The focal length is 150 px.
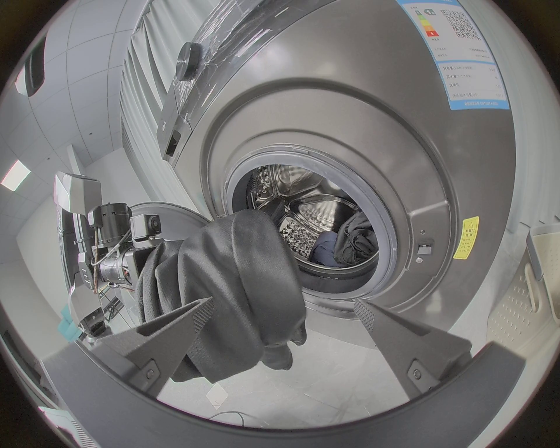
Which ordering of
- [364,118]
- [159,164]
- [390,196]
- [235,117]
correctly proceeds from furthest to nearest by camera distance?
1. [159,164]
2. [235,117]
3. [390,196]
4. [364,118]

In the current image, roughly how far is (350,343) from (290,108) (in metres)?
0.646

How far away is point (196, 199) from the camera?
37.9cm

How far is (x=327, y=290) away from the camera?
316 millimetres

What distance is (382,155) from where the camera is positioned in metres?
0.114

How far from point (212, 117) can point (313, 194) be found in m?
0.406

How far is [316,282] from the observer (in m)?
0.352

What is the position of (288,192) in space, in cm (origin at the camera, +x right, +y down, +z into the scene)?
(3.3, -12.4, 58.1)

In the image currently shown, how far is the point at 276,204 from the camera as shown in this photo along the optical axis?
0.586 metres

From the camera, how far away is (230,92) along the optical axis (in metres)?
0.140

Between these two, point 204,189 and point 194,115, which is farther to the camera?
point 204,189

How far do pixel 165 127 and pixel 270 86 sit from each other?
297mm

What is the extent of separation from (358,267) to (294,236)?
0.314 meters

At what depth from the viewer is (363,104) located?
9.5cm

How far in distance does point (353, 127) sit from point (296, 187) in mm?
437

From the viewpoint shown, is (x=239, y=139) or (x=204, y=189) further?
(x=204, y=189)

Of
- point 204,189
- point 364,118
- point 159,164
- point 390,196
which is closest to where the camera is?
point 364,118

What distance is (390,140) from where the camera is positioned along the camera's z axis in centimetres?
10.2

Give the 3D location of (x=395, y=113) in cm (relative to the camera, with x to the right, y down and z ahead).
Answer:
(9.1, -8.7, 8.4)

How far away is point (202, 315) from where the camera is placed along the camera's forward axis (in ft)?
0.262

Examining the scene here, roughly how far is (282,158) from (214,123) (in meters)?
0.122

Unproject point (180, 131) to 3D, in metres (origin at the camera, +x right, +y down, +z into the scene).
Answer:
(-0.192, -0.178, 0.232)
